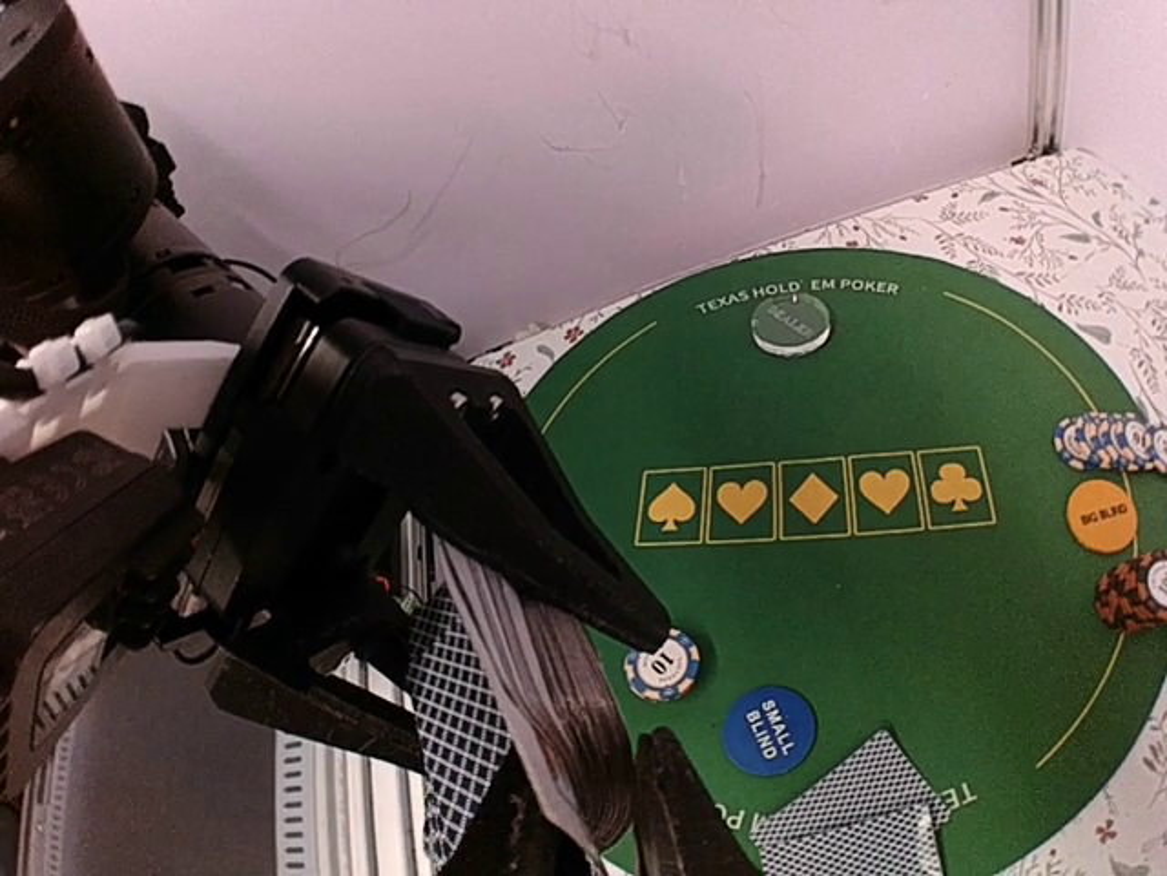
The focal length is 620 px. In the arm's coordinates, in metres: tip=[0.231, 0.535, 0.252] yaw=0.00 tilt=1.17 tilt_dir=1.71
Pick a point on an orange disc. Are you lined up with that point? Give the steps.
Orange disc: at (1100, 511)
Spot straight below the gripper: (745, 825)
Gap right in the picture ≈ 0.241 m
Gap up in the picture ≈ 0.122 m
Picture right, in the arm's axes = (cos(yaw), sin(yaw)) = (cos(0.00), sin(0.00)) = (1.000, 0.000)
Picture up, in the arm's axes = (-sin(yaw), cos(yaw)) = (0.000, 1.000)
Move = gap right × picture right + gap up × picture up = 0.241 × (1.000, 0.000) + 0.122 × (0.000, 1.000) = (0.241, 0.122) m
Goal = tip + move = (0.231, 0.535) + (0.241, 0.122) = (0.472, 0.657) m
Distance to move = √(0.241² + 0.122²) = 0.270 m
Lined up (within 0.02 m)? 0.270 ≥ 0.02, so no
